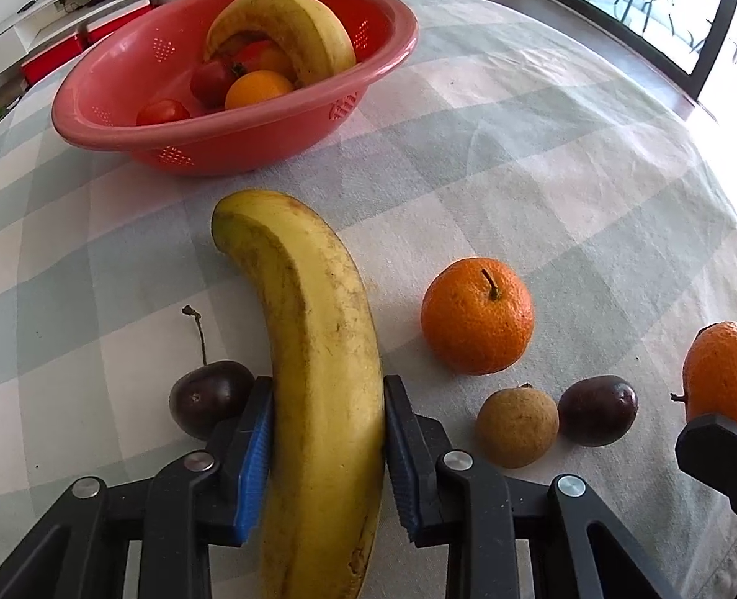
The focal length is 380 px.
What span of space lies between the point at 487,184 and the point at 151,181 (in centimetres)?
16.9

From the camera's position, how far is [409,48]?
0.14 m

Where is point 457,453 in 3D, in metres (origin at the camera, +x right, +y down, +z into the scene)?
(0.021, 0.035, 0.081)

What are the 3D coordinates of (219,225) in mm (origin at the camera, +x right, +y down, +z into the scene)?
(-54, -27, 131)

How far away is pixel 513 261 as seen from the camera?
15.4 centimetres

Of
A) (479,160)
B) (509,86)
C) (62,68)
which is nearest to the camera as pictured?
(479,160)

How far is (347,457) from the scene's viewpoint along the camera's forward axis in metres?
0.09

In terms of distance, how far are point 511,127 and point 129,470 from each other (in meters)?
0.25

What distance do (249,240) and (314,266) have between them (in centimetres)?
2.7

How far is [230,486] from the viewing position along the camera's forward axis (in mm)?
69

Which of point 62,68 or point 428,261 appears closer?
point 428,261

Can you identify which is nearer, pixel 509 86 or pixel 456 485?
pixel 456 485

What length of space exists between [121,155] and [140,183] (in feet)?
0.12

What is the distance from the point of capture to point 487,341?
0.367 ft

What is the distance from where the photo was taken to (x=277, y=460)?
92 mm

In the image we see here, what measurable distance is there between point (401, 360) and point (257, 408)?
5.7 cm

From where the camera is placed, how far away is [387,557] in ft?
0.34

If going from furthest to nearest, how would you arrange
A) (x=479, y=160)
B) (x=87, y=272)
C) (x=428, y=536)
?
(x=479, y=160) → (x=87, y=272) → (x=428, y=536)

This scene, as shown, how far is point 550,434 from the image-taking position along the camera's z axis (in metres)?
0.10

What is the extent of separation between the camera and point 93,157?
0.18m

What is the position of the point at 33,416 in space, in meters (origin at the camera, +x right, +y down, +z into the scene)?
(-0.142, 0.053, 0.113)

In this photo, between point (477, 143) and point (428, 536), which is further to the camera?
point (477, 143)

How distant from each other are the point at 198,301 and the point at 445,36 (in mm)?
266
